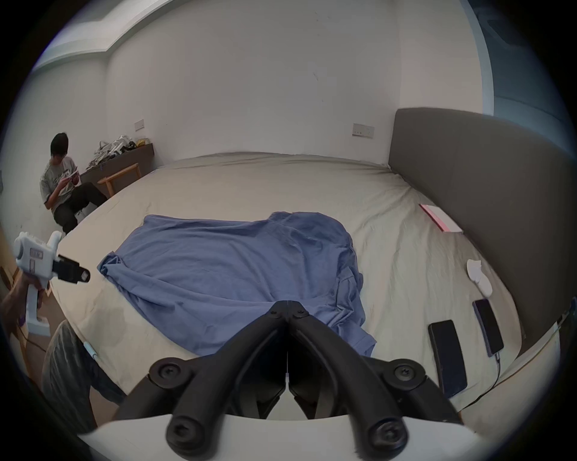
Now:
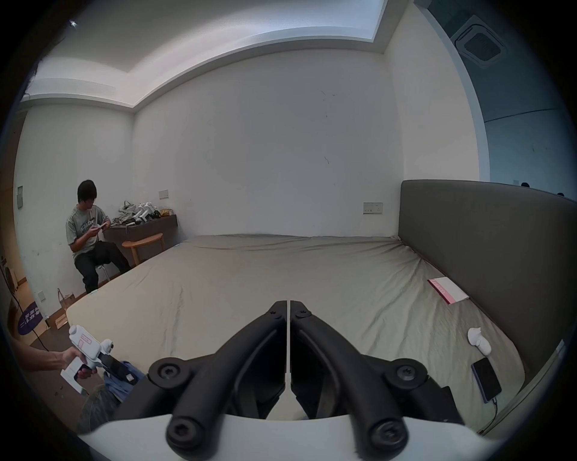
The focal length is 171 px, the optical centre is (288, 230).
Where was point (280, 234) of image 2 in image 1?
[261, 152]
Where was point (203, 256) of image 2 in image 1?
[177, 174]
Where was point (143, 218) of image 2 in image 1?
[118, 151]
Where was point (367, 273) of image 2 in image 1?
[353, 186]
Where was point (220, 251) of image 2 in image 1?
[195, 168]
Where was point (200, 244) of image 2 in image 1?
[176, 166]
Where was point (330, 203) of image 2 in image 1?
[316, 120]
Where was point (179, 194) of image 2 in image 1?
[155, 122]
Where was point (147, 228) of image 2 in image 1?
[122, 161]
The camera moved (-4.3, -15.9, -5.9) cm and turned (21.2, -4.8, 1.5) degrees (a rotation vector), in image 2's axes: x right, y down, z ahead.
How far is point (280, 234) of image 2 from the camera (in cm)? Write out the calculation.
Match in image 1: (261, 152)
Lens distortion: too large to triangulate
Estimated depth ≈ 150.3 cm
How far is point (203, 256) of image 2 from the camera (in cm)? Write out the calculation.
Match in image 1: (177, 174)
Lens distortion: too large to triangulate
Estimated depth ≈ 110.2 cm
